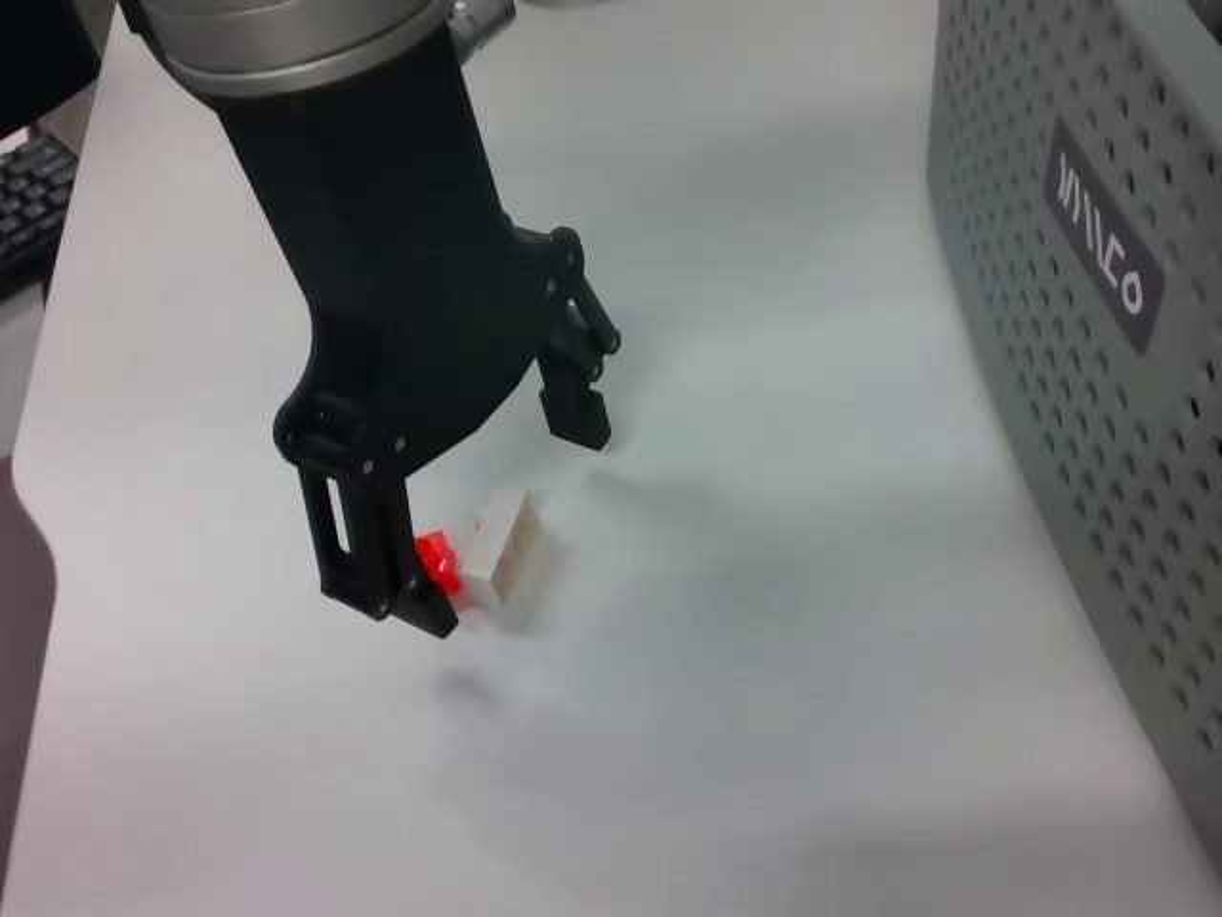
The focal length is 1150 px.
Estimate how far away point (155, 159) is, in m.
0.477
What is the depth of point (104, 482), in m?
0.373
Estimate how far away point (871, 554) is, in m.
0.320
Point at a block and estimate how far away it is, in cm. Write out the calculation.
Position in the image: (443, 562)
Edge pixels: (426, 533), (456, 592)
Apparent size = √((456 - 426)² + (592 - 533)²) = 66 px
Real size ≈ 1.9 cm
Depth = focal length · real size / apparent size = 1150 · 1.9 / 66 = 33.1 cm
